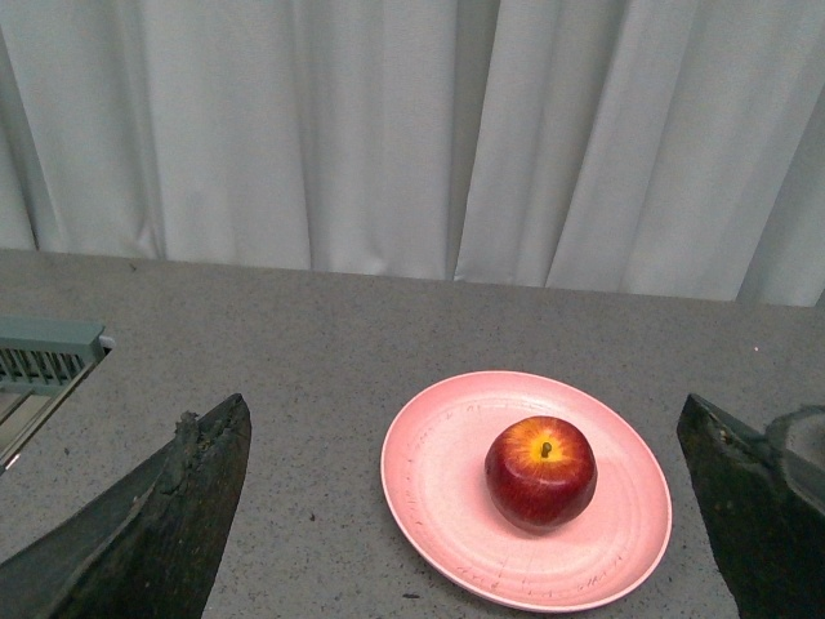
required lateral move for the apple near (542, 472): Right.
the apple near (542, 472) vertical displacement from gripper boresight, wrist camera: 20 cm down.
approach-axis distance from the jaw tips to the apple near (542, 472): 17 cm.
